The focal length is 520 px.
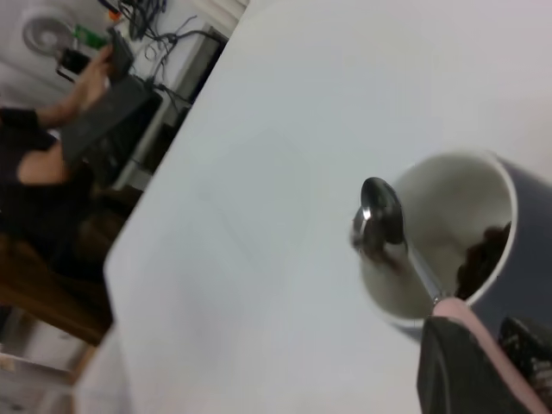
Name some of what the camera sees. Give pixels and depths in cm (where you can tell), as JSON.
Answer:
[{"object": "grey cup", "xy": [517, 216], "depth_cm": 19.1}, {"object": "spoon", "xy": [379, 210], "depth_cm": 20.7}, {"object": "person", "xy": [43, 155]}]

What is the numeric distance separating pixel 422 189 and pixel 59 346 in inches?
126.81

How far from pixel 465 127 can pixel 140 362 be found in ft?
1.421

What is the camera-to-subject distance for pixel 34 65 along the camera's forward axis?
276.5cm

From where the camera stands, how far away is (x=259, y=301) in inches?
18.15

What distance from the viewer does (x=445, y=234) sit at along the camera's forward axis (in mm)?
247

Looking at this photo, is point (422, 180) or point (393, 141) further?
point (393, 141)

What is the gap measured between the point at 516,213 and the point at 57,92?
3.017m

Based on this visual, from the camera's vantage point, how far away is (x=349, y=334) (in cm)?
36.1

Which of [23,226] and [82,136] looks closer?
[82,136]

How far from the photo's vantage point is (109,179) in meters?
1.294

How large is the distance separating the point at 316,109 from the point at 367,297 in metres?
0.309

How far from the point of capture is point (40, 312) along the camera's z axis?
1.940 metres

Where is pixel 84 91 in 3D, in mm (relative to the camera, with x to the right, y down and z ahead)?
(-740, -475, 2089)

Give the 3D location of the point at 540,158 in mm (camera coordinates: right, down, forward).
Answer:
(152, -30, 299)

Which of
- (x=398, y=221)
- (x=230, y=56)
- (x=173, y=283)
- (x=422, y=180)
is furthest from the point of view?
(x=230, y=56)

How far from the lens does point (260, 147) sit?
57.4cm

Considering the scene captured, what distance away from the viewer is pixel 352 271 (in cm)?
38.3
